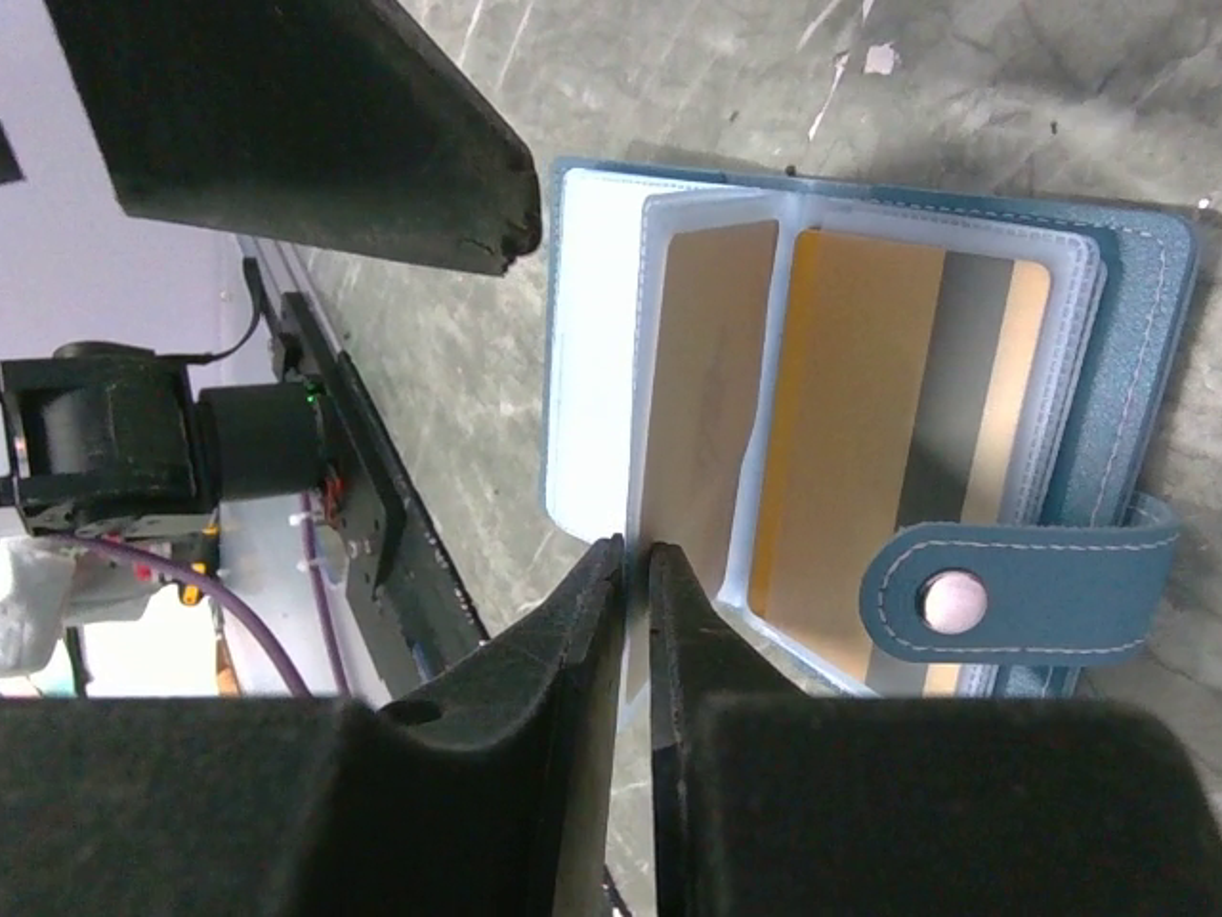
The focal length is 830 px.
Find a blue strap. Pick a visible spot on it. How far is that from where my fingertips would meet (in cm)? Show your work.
Where the fingertips would meet: at (635, 559), depth ≈ 14.9 cm
Blue strap: at (1072, 581), depth ≈ 12.0 cm
Ahead = object depth − fingertip depth = 12.0 − 14.9 = -2.9 cm
Right of the fingertips ≈ 6.4 cm
Down from the fingertips ≈ 0.0 cm
Total distance = √(ahead² + right² + down²) = √((-2.9)² + 6.4² + 0.0²) = 7.0 cm
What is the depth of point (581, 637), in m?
0.097
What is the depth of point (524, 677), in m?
0.085
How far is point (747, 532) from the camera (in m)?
0.182
